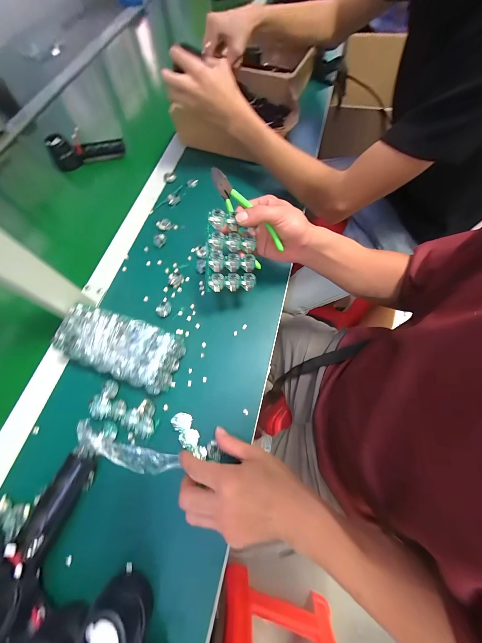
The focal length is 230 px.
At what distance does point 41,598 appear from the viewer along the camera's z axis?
0.810ft

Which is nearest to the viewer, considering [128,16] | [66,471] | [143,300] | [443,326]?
[443,326]

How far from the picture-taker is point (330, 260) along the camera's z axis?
1.151 feet

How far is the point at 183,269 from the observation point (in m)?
0.41

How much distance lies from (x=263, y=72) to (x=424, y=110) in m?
0.38

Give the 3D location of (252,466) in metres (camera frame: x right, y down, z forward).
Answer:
(0.013, 0.162, 0.260)

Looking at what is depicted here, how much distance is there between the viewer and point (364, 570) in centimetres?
23.5

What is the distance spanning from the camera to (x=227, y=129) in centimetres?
43.1

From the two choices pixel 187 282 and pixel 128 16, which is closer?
pixel 187 282

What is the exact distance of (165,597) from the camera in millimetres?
274

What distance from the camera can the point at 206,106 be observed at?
0.41m

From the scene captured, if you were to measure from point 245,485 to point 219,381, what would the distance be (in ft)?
0.46

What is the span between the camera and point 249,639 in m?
0.59

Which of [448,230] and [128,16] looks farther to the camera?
[128,16]

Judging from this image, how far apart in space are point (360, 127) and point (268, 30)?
15.56 inches

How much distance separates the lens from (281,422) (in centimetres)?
56.6

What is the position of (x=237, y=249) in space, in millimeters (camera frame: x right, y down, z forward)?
(-4, -102, 332)

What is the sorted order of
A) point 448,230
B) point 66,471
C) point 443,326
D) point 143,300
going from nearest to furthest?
point 443,326 < point 66,471 < point 143,300 < point 448,230

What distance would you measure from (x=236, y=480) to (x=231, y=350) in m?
0.17

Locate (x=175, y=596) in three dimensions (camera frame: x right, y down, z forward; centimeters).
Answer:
(-7.8, 33.0, 28.0)

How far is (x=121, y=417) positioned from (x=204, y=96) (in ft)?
1.74

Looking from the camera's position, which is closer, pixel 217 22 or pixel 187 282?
pixel 187 282

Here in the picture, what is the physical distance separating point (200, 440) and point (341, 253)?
0.33 metres
